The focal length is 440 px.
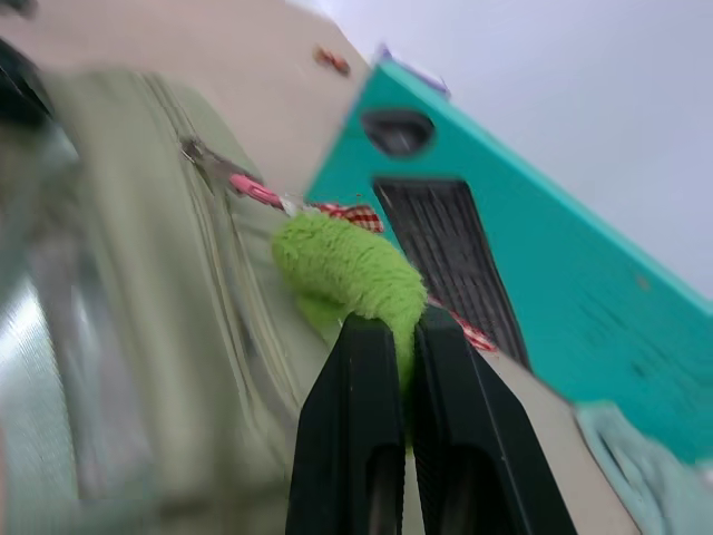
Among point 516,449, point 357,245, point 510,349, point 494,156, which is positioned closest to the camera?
point 516,449

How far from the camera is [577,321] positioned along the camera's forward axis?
1.351 ft

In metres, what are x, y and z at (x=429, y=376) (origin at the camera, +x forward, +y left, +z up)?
(0.069, -0.012, -0.017)

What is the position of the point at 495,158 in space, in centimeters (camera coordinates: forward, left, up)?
(37.0, -11.9, 9.1)

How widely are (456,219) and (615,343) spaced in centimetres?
19.1

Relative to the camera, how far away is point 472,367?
71mm

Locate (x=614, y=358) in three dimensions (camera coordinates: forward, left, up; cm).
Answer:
(41.6, -24.9, -8.7)

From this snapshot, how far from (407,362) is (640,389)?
0.448 m

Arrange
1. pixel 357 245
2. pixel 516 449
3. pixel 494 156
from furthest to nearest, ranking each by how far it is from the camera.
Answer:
pixel 494 156, pixel 357 245, pixel 516 449

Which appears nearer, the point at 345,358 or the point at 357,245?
the point at 345,358

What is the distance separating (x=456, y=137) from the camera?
14.61 inches

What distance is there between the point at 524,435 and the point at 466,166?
343 millimetres

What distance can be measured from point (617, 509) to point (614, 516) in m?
0.011

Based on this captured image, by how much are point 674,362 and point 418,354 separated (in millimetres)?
436

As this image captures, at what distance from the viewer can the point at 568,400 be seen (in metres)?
0.451

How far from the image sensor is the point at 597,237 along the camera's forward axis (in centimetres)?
37.2

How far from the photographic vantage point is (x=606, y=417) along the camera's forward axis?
42.8 cm

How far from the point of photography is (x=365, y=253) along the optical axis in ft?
0.316

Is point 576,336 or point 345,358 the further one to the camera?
point 576,336

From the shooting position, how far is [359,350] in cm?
7.2

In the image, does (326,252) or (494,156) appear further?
(494,156)

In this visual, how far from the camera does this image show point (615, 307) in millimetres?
394

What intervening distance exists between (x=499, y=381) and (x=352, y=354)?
0.079 feet
